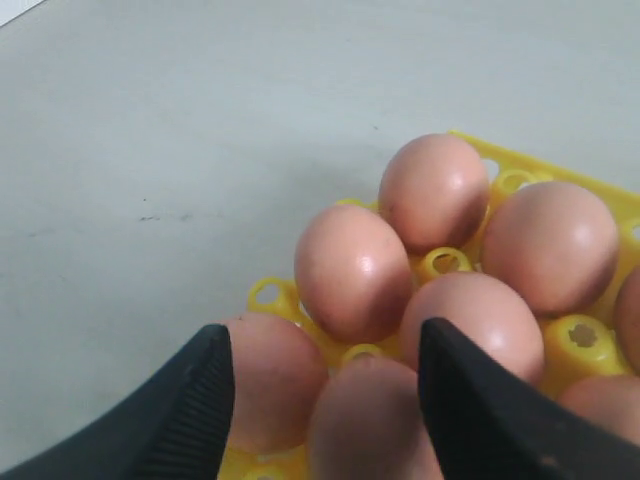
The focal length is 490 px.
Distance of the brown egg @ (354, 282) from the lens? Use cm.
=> It's 16.3 centimeters away.
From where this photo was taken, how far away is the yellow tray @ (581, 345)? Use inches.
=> Its depth is about 6.0 inches.
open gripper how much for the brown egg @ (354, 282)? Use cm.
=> About 4.1 centimeters, judging by the image.
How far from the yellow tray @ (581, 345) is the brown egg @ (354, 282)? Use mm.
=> That's roughly 71 millimeters.
